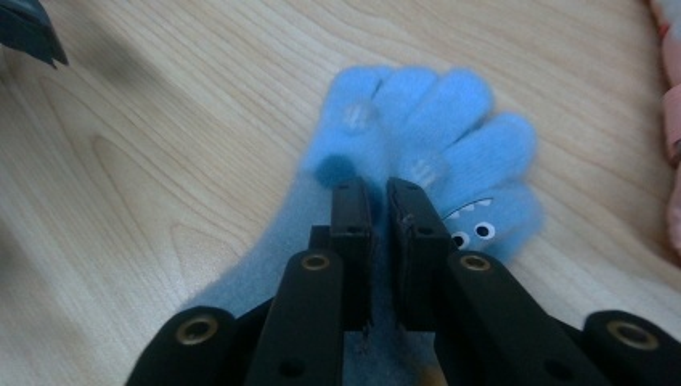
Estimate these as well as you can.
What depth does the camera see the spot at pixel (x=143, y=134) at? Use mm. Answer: 149
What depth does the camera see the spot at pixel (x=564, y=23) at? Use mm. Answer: 155
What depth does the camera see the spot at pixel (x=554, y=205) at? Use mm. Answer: 126
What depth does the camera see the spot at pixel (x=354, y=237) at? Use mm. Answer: 76
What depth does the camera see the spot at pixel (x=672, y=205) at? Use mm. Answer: 109
